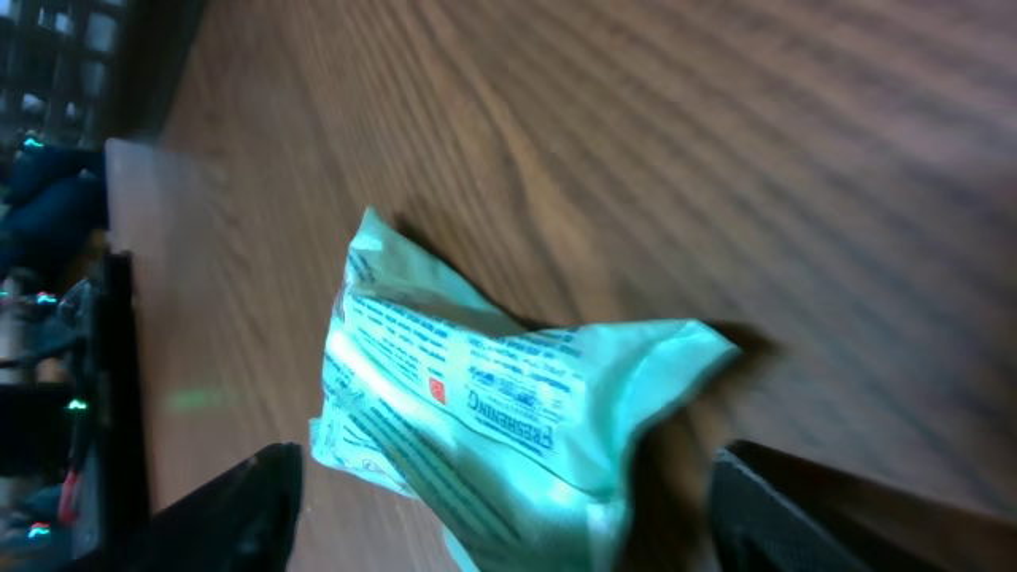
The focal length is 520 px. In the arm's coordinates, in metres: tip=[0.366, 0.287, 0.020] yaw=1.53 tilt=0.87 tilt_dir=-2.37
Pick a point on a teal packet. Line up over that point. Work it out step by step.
Teal packet: pixel (488, 415)
Going straight down, the gripper lands at: (541, 462)
Gap right in the picture ≈ -0.013 m
Gap up in the picture ≈ 0.008 m
Picture right, in the arm's axes = (cos(yaw), sin(yaw)) = (cos(1.53), sin(1.53)) = (0.041, 0.999)
Picture up, in the arm's axes = (-sin(yaw), cos(yaw)) = (-0.999, 0.041)
Move = gap right · picture right + gap up · picture up = -0.013 · (0.041, 0.999) + 0.008 · (-0.999, 0.041) = (-0.009, -0.013) m
Target = tip + move = (0.366, 0.287) + (-0.009, -0.013) = (0.357, 0.274) m
Distance to move = √((-0.009)² + (-0.013)²) = 0.016 m
Already lined up (within 0.02 m)? 0.016 < 0.02, so yes
